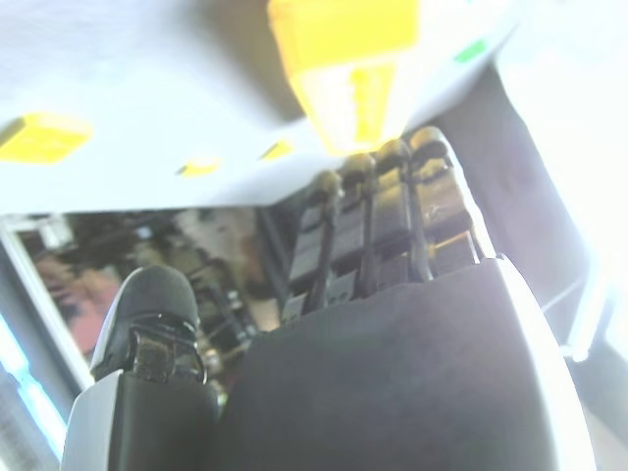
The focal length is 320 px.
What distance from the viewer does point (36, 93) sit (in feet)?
0.573

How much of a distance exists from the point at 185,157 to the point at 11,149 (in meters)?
0.148

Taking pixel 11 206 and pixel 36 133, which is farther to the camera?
pixel 11 206

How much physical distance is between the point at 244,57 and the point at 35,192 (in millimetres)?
198

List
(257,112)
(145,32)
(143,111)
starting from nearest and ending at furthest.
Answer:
1. (145,32)
2. (143,111)
3. (257,112)

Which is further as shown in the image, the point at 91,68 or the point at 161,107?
the point at 161,107

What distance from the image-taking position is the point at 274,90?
299 millimetres

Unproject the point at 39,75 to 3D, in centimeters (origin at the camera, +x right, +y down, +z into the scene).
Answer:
(-15.6, -9.3, 16.5)

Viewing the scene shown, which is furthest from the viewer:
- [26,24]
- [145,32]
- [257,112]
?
[257,112]

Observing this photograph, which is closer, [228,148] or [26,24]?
[26,24]

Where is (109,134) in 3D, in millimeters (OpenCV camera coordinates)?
(-168, -86, 238)

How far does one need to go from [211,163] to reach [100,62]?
19.4cm

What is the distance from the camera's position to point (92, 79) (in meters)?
0.187

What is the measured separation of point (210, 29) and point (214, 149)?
160mm

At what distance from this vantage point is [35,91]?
0.569 feet

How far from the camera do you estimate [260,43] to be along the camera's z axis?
0.755 feet

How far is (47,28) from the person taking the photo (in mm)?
146

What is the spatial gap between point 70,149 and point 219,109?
115 mm

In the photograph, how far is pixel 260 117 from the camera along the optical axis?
0.331 metres

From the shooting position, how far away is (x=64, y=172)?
0.250 metres

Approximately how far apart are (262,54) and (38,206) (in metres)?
0.228

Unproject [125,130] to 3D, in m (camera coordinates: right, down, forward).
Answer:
(-0.160, -0.091, 0.244)

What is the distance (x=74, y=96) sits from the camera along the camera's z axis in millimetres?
190
